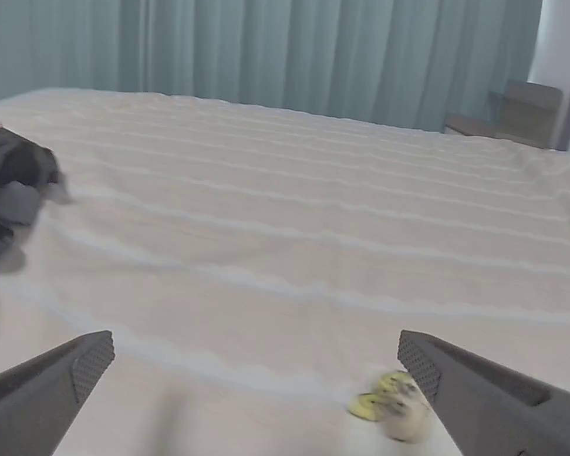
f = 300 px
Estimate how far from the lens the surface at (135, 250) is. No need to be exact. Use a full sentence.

The surface at (135, 250) sits 23 cm from the camera.

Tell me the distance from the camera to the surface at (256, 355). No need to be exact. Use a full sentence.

Seen from the camera, the surface at (256, 355) lies at a depth of 17 cm.

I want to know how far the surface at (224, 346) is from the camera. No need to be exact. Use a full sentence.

Seen from the camera, the surface at (224, 346) lies at a depth of 17 cm.

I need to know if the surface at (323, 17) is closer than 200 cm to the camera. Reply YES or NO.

YES

